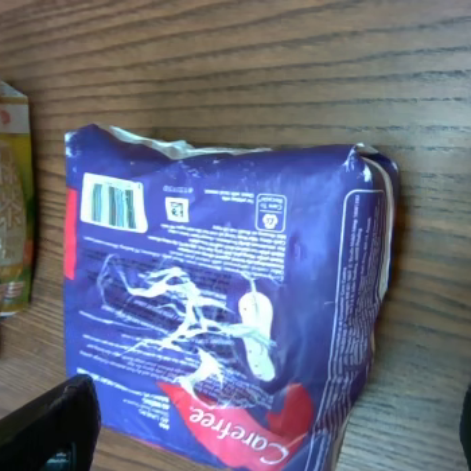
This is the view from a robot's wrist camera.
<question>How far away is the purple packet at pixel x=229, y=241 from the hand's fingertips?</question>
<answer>6.2 cm</answer>
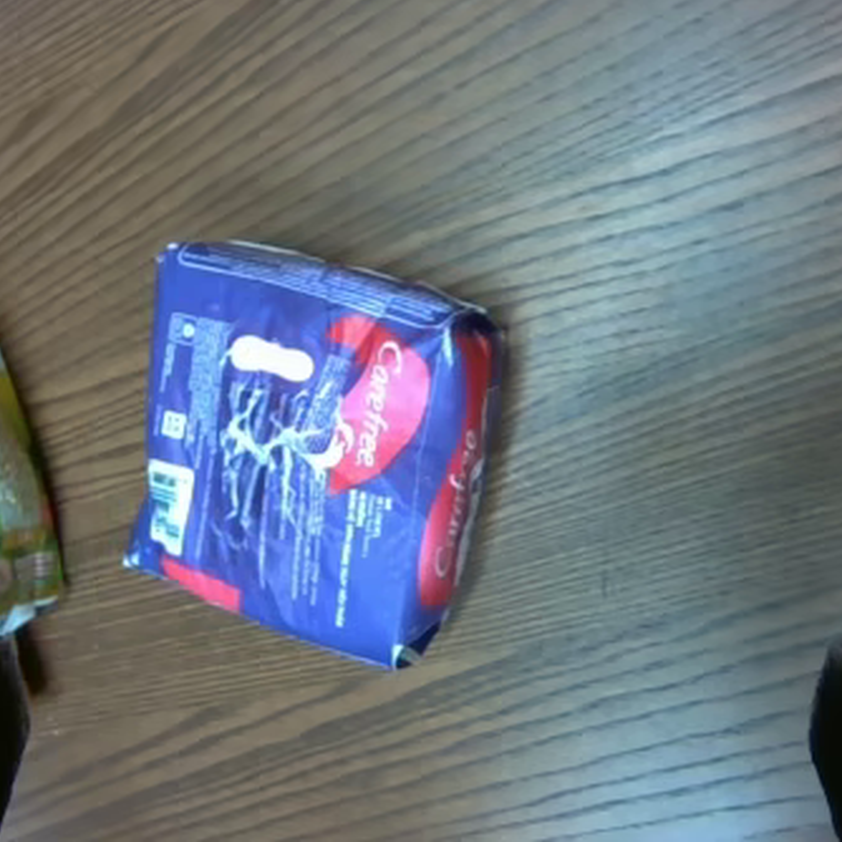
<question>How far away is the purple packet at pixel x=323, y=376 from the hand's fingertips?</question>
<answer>17.7 cm</answer>
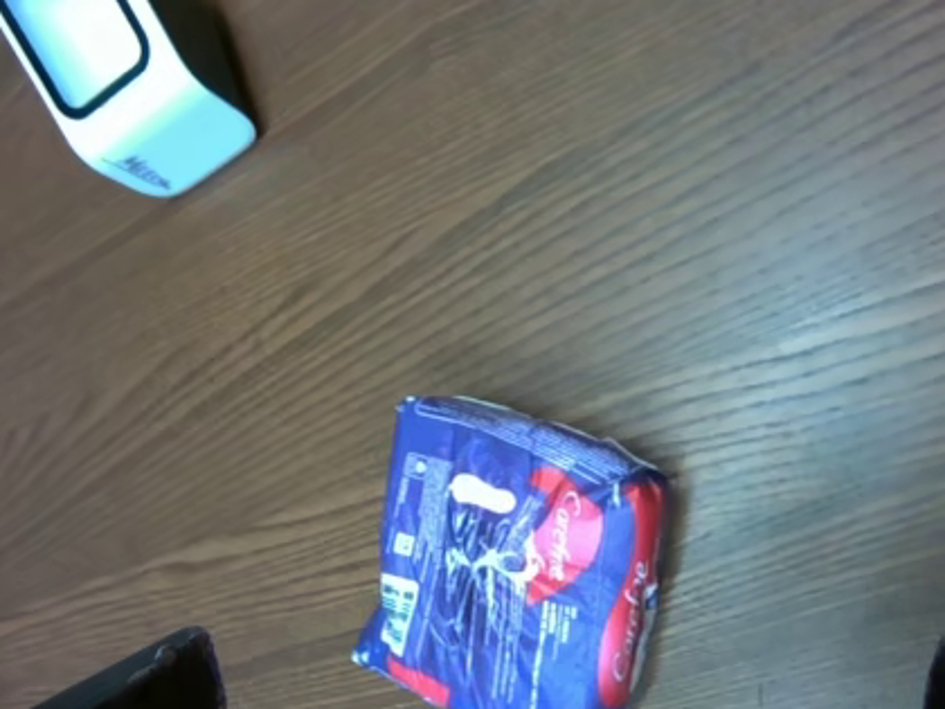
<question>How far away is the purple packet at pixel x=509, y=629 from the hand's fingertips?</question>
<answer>20.6 cm</answer>
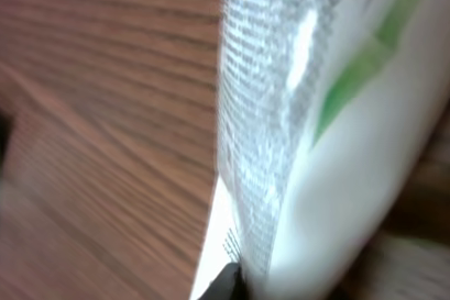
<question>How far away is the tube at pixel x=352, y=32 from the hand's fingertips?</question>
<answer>6.6 cm</answer>
